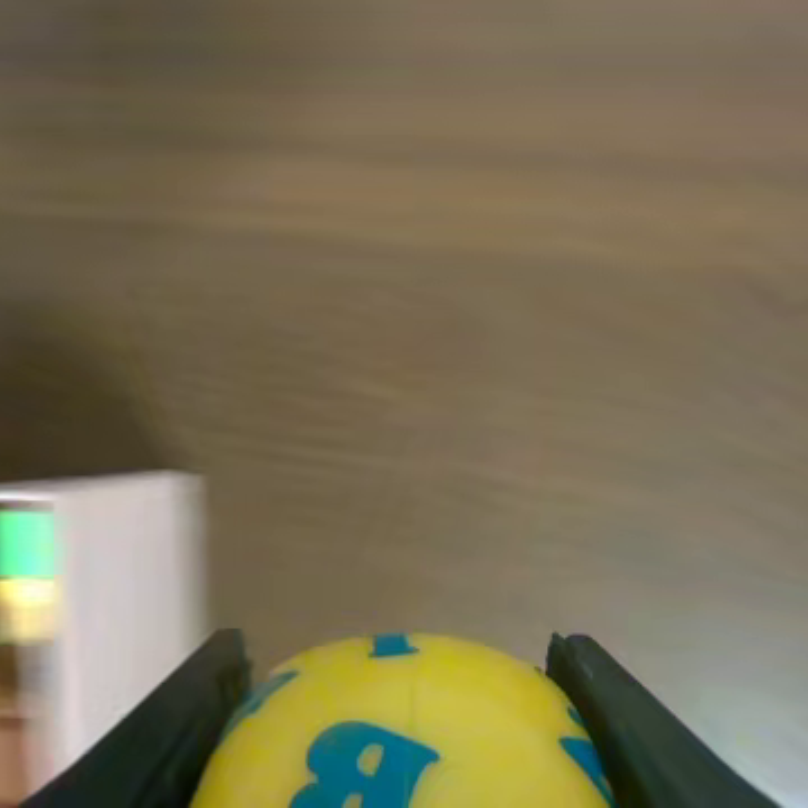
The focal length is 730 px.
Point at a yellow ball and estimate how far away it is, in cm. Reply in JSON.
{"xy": [396, 719], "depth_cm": 6.3}
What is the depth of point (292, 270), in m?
0.31
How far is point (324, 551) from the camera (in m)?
0.30
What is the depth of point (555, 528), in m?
0.29
